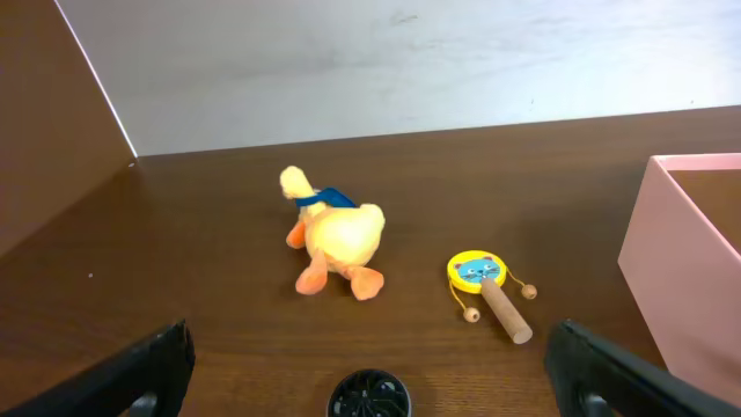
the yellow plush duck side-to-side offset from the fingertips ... Left by 3.0 centimeters.
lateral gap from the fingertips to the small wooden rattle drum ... Right by 9.2 centimeters.
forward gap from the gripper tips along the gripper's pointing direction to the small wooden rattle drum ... 19.9 centimeters.
